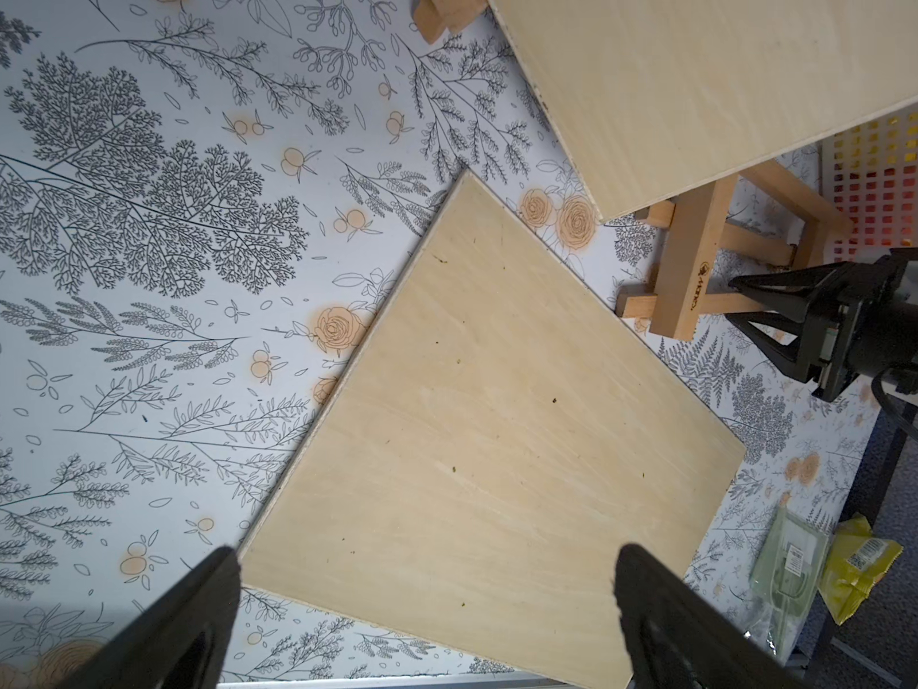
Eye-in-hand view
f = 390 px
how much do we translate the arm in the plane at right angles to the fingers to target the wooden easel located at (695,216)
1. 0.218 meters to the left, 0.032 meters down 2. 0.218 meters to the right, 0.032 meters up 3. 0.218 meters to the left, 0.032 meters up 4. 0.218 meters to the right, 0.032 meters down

2.

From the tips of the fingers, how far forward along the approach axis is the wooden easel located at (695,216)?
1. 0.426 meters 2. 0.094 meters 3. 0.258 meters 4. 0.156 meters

3.

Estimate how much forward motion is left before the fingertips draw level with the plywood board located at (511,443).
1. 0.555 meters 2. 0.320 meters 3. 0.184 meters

3.

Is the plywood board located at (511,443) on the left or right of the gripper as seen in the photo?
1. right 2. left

1.

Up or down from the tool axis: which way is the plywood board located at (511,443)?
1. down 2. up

1.

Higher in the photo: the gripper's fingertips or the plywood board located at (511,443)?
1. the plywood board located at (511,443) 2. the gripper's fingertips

1.

